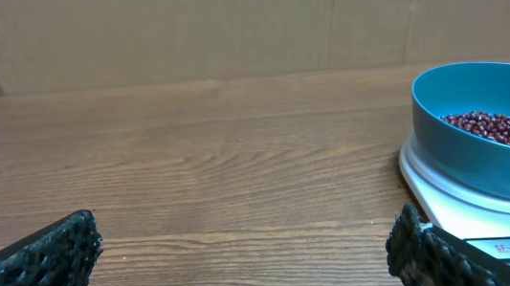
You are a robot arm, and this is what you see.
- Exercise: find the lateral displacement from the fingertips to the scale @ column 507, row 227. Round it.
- 0.21 m to the right
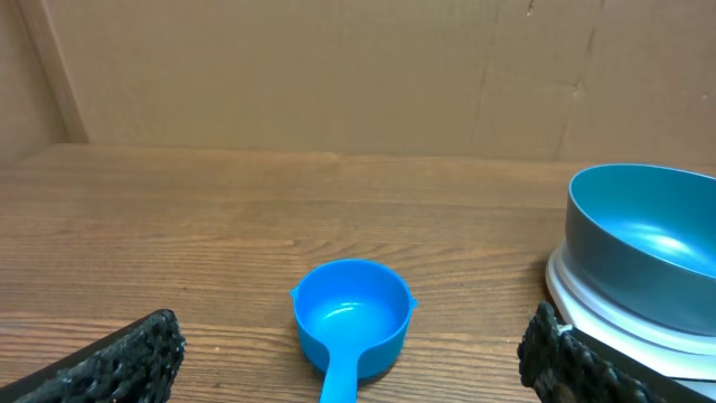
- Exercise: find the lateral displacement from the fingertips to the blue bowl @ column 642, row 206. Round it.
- 0.27 m to the right
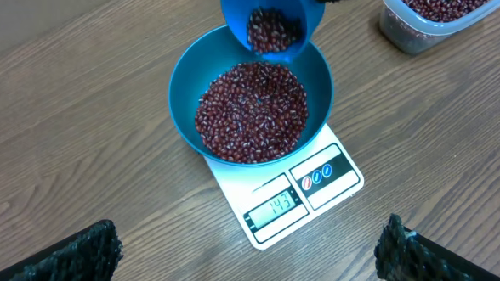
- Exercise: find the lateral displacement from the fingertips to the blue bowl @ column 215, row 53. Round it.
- 0.05 m to the left
